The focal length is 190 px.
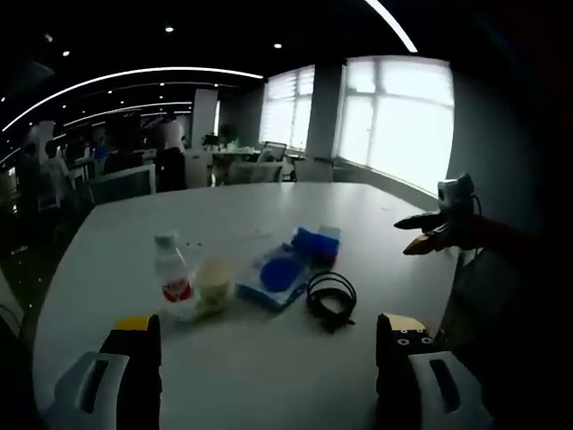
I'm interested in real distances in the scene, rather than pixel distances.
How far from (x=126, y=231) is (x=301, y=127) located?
3.65 meters

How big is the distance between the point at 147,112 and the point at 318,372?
6.55 m

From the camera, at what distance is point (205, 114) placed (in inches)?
183.00

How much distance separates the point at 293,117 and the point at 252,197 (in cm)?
343.1

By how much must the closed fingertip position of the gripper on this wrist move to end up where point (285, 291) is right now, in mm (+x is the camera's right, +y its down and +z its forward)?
(20, 81, 258)

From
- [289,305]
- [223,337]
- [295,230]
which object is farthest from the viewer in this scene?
[295,230]

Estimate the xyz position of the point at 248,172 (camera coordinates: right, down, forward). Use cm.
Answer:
(-18.2, -36.2, 118.8)

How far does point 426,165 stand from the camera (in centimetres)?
162.3

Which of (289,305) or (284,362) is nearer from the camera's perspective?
(284,362)

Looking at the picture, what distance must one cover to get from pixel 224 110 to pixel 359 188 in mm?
5994

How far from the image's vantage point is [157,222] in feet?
1.99

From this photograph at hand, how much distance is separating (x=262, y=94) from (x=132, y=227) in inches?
193.58

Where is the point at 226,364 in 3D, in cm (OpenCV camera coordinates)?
(-7.8, 21.4, 23.8)

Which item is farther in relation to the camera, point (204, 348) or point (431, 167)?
point (431, 167)

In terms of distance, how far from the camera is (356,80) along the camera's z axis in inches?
80.83

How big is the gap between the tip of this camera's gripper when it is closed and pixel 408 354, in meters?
0.09

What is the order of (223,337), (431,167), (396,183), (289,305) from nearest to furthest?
(223,337)
(289,305)
(431,167)
(396,183)

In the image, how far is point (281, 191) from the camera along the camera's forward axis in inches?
40.11

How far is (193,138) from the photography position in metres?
4.79

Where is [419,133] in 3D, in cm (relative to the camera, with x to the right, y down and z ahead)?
(170.5, -113.7, 157.0)

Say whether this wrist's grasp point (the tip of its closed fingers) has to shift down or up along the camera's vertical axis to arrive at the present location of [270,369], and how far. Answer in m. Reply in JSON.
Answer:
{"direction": "down", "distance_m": 0.170}

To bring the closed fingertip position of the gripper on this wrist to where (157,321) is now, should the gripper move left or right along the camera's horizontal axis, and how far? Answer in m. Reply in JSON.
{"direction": "left", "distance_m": 0.071}

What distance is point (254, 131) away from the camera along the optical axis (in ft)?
15.26

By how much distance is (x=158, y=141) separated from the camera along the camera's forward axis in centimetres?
243.7

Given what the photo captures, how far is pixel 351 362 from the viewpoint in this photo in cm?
24.8

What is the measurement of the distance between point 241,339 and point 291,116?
4.17 meters

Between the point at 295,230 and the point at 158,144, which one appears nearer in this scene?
the point at 295,230
